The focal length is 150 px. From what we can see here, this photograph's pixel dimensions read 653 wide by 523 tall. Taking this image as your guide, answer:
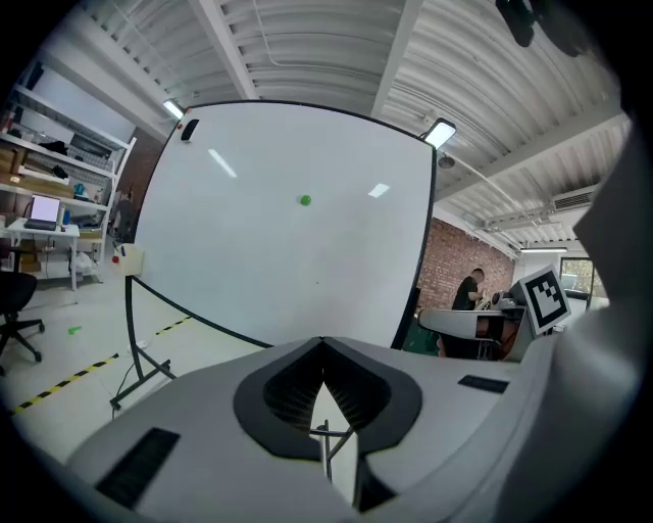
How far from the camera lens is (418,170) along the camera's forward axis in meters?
0.479

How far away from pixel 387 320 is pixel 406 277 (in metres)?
0.159

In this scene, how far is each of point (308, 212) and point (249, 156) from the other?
11.99 inches

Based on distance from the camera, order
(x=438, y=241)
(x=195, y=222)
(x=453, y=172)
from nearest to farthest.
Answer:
(x=195, y=222) < (x=453, y=172) < (x=438, y=241)

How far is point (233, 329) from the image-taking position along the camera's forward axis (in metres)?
0.457

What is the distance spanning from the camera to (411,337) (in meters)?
2.323

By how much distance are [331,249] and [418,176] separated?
0.431 metres

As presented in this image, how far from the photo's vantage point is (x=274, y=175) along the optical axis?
45.4cm

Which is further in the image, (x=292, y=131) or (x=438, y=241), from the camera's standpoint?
(x=438, y=241)

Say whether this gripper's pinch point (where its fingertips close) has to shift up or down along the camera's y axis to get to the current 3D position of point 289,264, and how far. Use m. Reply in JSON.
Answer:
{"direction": "up", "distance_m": 0.042}

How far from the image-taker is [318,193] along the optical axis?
1.515ft

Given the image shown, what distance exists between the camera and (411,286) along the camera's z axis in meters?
0.483

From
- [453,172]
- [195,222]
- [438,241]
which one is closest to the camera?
[195,222]

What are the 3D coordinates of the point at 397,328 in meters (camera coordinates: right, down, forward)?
(0.250, 0.239, 0.485)

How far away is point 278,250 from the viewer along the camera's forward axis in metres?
0.458

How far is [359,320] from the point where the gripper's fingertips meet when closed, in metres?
0.408

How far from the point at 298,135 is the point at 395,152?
357mm

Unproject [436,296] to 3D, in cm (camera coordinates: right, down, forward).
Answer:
(241.7, 80.1, 291.1)

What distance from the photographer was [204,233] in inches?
17.51

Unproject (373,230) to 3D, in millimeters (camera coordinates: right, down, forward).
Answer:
(153, -95, 472)

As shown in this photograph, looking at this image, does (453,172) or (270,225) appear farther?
(453,172)

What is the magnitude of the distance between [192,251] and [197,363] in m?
1.464

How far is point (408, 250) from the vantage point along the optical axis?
480 millimetres

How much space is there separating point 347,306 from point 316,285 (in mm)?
120

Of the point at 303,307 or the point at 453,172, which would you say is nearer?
the point at 303,307

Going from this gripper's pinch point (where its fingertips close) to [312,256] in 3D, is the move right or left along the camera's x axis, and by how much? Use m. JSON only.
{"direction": "left", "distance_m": 0.048}

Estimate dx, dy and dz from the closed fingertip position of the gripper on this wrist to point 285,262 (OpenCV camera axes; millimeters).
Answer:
(-132, -48, 350)
